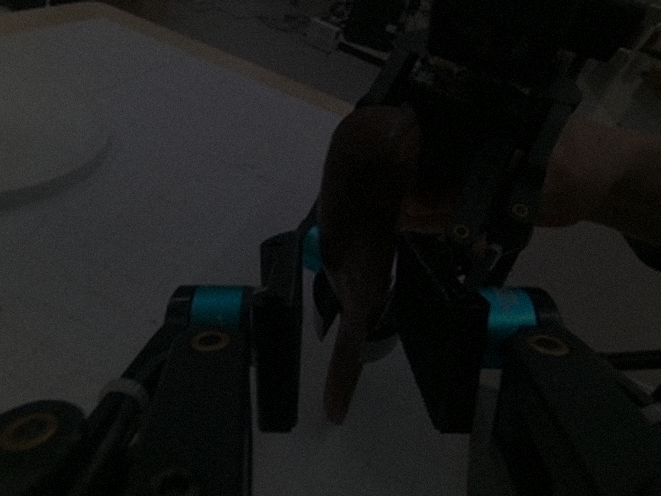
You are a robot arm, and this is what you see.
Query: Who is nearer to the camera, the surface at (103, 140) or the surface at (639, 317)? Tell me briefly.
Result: The surface at (103, 140), I think.
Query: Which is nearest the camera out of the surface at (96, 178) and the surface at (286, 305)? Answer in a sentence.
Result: That would be the surface at (286, 305).
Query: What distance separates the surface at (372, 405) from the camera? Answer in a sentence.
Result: That's 24.7 cm.
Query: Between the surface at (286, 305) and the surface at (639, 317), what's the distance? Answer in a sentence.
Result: The distance is about 195.3 cm.
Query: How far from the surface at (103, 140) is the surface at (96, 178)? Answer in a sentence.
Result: I'd say 3.5 cm.
